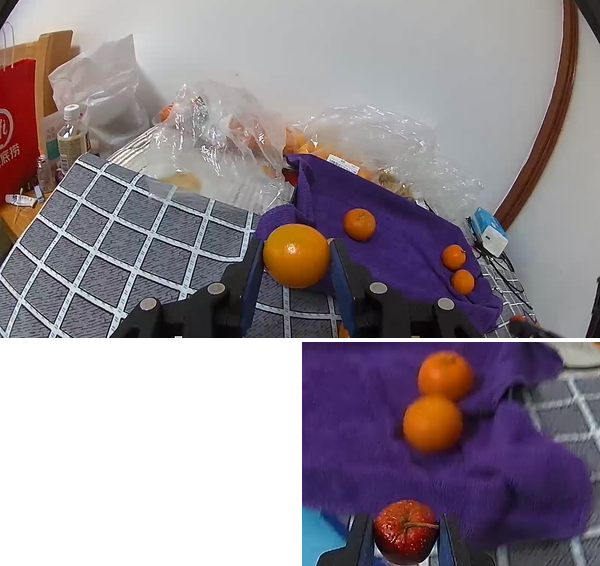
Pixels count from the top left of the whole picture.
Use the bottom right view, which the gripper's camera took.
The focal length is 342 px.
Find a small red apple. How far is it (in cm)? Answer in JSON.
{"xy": [406, 532], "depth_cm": 10.8}
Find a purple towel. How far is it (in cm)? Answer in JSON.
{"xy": [355, 414], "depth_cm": 27.3}
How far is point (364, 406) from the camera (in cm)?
28.1
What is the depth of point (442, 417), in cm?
21.6
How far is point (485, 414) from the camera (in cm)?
23.4
